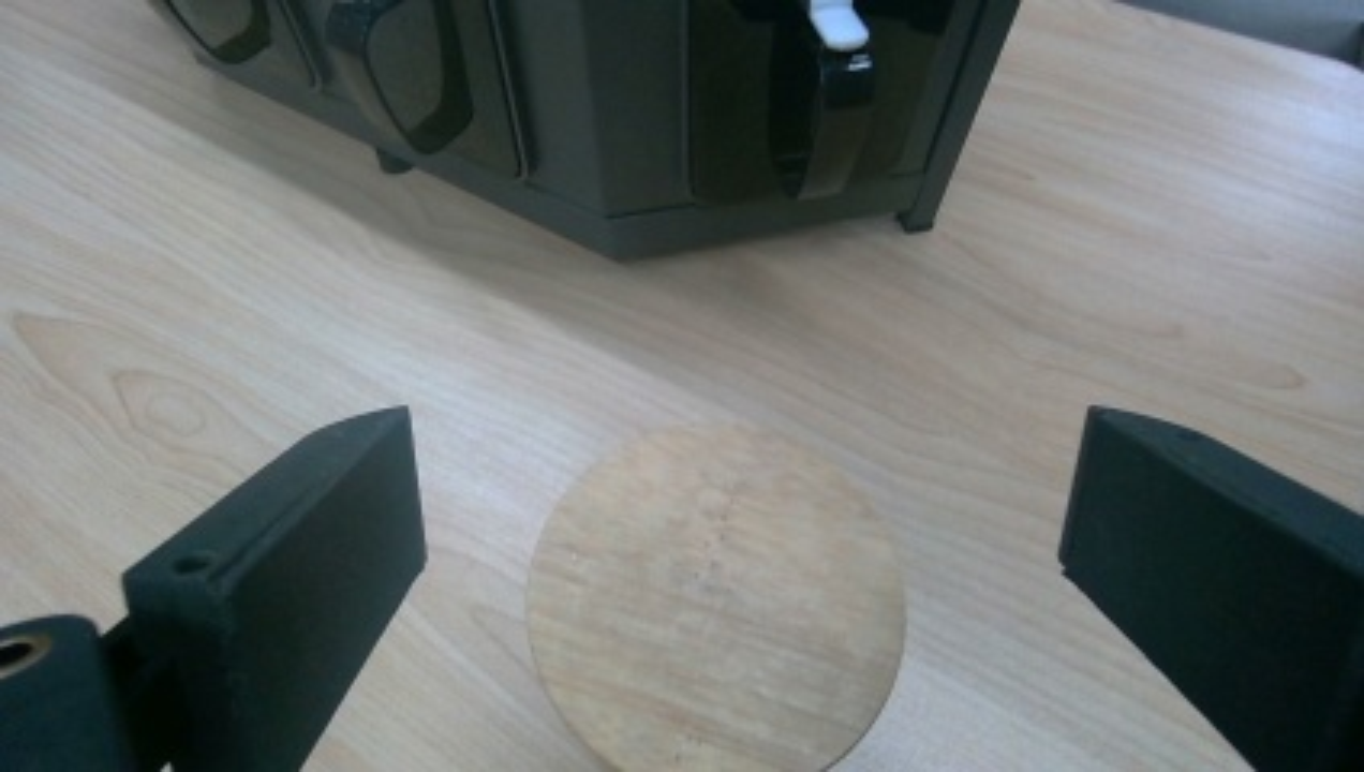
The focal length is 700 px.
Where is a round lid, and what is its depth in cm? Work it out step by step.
Location: (718, 596)
Opposite edges: (529, 596), (902, 596)
Apparent size = 902 - 529 = 373 px
True size ≈ 6.2 cm
Distance = focal length × true size / apparent size = 700 × 6.2 / 373 = 11.6 cm
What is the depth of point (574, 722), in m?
0.11
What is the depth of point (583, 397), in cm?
23.3
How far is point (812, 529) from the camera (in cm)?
12.3
